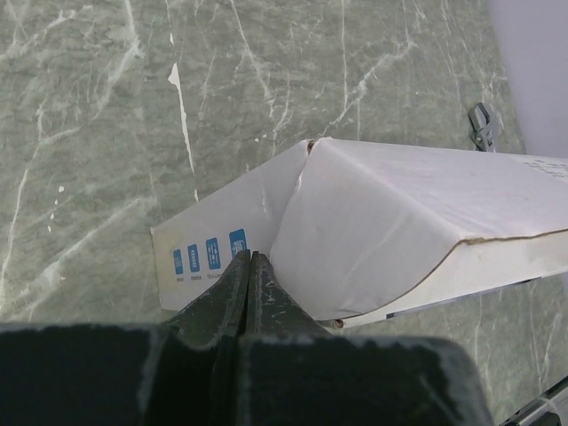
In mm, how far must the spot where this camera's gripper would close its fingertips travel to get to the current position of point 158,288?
168

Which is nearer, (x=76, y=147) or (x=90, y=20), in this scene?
(x=76, y=147)

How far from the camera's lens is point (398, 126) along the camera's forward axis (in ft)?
1.594

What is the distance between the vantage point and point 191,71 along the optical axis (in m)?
0.342

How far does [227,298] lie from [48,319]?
0.214m

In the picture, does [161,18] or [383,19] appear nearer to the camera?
[161,18]

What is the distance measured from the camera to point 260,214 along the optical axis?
0.523 feet

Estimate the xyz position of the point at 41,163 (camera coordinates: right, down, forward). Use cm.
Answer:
(-17.1, -3.5, 26.2)

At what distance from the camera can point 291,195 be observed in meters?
0.141

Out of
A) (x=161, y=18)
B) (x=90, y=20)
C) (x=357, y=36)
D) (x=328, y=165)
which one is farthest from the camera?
(x=357, y=36)

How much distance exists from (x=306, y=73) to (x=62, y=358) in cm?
42.3

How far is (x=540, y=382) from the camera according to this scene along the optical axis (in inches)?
21.29

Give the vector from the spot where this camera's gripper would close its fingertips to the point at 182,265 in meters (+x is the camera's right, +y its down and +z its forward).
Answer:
(-0.053, 0.015, 0.092)

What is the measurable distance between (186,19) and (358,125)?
216 millimetres

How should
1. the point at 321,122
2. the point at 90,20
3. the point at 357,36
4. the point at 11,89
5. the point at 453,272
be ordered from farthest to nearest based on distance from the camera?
the point at 357,36
the point at 321,122
the point at 90,20
the point at 11,89
the point at 453,272

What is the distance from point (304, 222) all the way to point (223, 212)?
6.5cm

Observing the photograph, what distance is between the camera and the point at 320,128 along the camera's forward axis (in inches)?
16.25

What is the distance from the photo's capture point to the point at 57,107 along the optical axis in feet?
0.904

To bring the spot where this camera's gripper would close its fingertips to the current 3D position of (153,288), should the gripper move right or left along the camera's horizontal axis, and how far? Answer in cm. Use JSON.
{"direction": "left", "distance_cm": 8.8}

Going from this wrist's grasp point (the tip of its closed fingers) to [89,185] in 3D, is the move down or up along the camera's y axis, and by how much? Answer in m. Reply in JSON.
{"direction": "up", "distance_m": 0.038}

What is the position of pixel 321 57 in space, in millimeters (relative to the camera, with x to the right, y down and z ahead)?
(43, -177, 436)

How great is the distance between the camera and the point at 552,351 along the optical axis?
57.5cm

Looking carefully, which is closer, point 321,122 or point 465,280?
point 465,280

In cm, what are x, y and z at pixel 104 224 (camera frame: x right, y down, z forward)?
(-13.2, 0.8, 27.7)

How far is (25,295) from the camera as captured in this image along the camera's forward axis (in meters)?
0.242

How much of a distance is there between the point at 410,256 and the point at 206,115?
0.275 meters

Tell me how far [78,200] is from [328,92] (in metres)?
0.284
